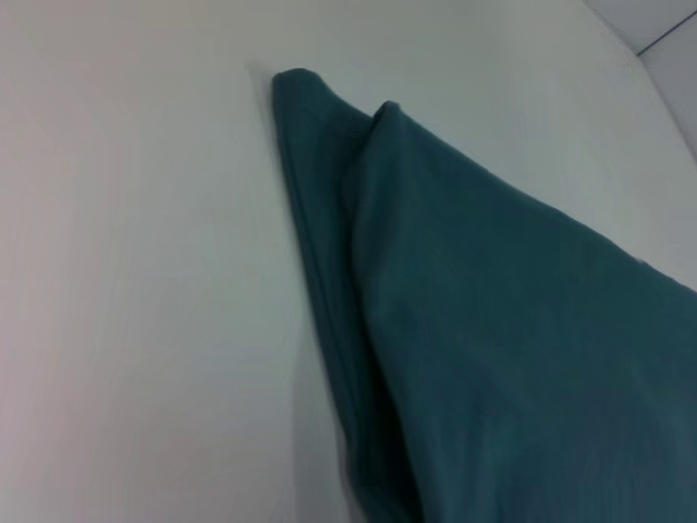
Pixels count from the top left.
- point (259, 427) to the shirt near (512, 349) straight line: 17 centimetres.
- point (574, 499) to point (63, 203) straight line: 25 centimetres.
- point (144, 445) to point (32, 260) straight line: 6 centimetres.
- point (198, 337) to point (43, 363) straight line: 5 centimetres.
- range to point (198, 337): 21 centimetres.
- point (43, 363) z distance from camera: 17 centimetres.
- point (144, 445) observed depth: 18 centimetres.
